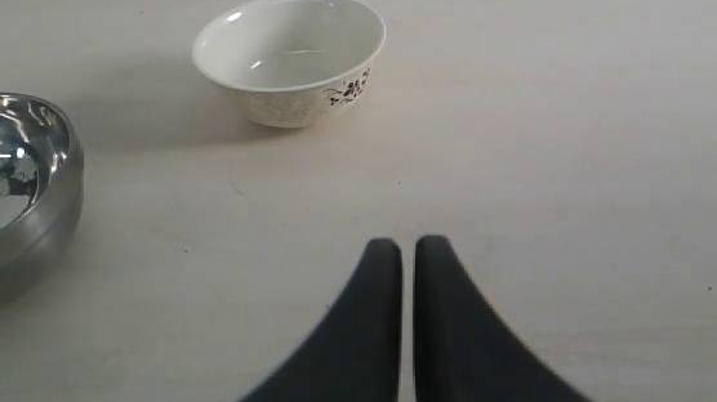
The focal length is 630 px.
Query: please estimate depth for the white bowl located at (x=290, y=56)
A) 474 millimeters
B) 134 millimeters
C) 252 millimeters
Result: A
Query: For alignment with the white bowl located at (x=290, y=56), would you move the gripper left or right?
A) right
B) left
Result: B
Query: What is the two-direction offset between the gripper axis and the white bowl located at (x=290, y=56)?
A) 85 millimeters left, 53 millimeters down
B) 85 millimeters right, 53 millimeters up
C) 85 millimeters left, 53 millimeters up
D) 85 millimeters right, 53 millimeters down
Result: A
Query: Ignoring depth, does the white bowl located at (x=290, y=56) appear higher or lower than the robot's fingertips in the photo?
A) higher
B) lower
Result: A
